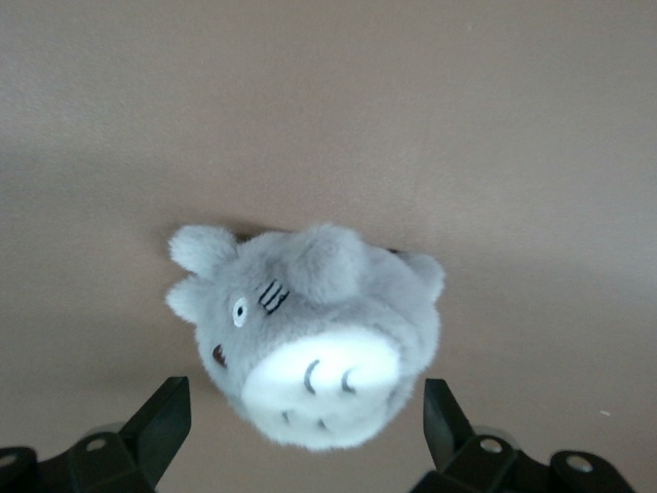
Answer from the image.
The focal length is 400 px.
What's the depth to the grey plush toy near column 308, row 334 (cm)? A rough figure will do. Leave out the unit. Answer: 12
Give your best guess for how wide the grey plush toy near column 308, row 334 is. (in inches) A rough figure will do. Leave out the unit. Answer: 4
